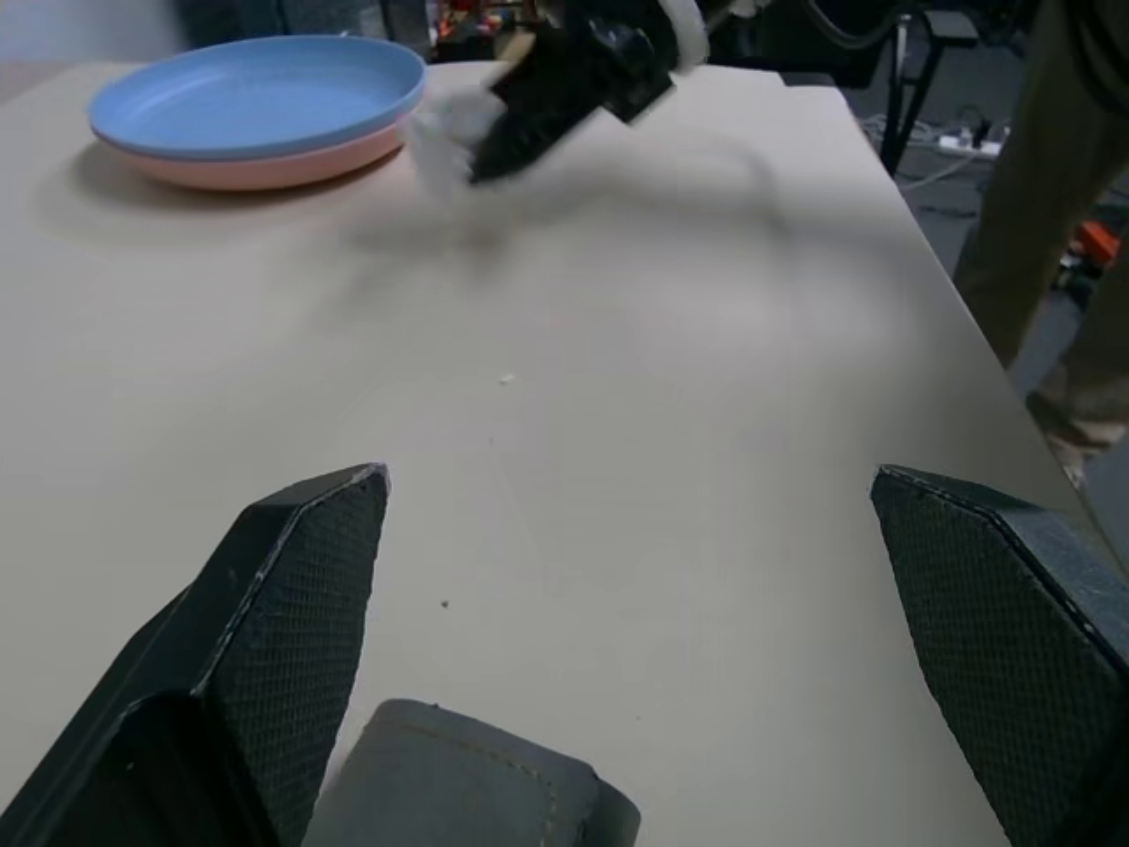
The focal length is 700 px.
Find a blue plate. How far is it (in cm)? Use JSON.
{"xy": [284, 96], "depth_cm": 47.6}
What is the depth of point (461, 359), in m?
0.274
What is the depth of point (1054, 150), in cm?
94.7
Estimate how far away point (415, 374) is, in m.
0.267
